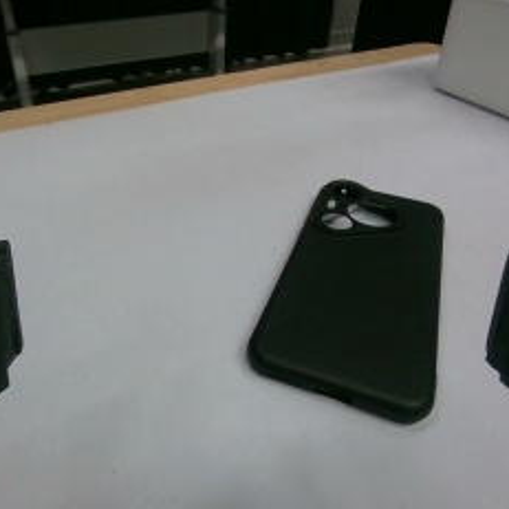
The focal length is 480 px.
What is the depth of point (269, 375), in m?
0.20
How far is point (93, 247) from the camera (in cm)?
27.3
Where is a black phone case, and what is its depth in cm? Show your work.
Position in the image: (353, 300)
Edges: (284, 268), (436, 321)
Span in pixels = √((436 − 284)² + (321 − 268)²) = 161 px
True span ≈ 7.5 cm
Depth = focal length × true span ÷ span in pixels = 480 × 7.5 ÷ 161 = 22.4 cm
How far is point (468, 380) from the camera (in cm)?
20.6
